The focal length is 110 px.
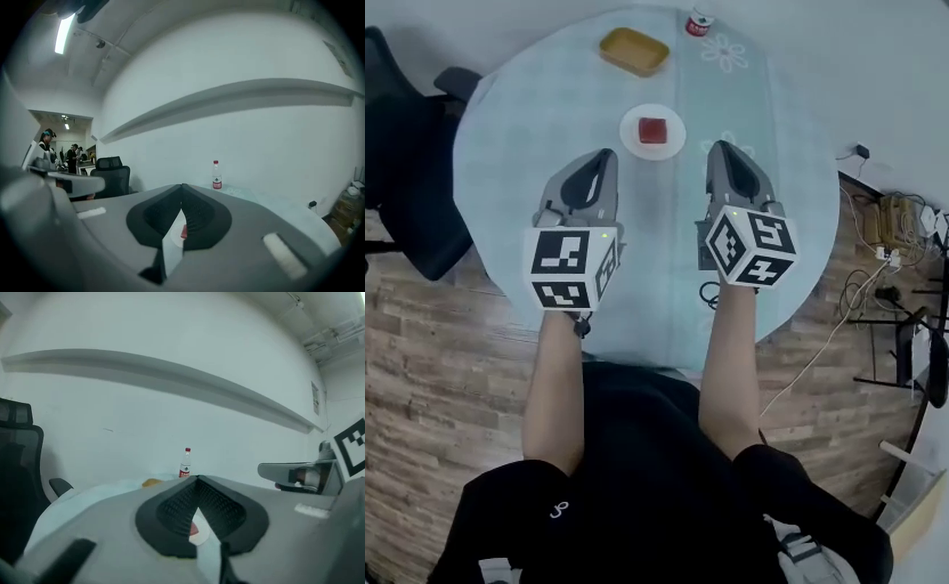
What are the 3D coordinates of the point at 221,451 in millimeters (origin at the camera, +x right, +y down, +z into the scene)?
(336, 123, 902)

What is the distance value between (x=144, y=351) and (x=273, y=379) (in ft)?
3.865

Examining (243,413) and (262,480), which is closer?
(243,413)

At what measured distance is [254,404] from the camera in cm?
93.7

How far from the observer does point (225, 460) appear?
0.917 metres

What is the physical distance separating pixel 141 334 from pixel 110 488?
0.948m

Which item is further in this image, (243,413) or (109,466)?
(243,413)

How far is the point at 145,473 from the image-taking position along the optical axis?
0.797 metres

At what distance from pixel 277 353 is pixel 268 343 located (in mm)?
166

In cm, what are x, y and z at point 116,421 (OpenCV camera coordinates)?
(-47.7, -10.4, 72.5)

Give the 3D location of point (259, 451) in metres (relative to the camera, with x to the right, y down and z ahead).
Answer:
(0.808, 0.165, 1.000)

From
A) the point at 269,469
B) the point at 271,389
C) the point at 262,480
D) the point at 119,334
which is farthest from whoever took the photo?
the point at 262,480

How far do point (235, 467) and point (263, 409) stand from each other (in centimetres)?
68.9

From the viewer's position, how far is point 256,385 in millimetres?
739

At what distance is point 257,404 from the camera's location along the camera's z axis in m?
0.945

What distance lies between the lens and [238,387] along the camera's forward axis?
2.465 feet

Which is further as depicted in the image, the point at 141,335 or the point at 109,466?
the point at 109,466

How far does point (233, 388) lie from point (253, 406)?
0.339m

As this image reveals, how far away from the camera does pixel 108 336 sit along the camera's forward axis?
1.617 ft

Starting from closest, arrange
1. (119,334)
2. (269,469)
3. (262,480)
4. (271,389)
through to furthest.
(269,469) → (119,334) → (271,389) → (262,480)

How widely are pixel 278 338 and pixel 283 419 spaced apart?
3.672ft

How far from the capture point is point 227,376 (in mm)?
680

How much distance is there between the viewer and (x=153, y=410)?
76.6cm
